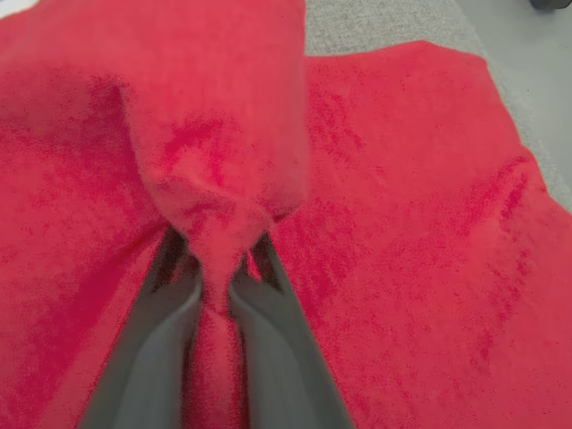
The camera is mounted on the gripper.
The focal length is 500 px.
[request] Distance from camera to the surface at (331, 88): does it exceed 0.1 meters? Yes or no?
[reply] Yes.
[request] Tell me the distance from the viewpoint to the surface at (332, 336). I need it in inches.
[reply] ~6.8 inches.
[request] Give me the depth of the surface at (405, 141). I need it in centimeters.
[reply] ~20.8 centimeters.
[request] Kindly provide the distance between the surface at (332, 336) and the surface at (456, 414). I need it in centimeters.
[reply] ~4.5 centimeters.
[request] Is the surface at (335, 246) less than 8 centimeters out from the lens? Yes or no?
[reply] No.
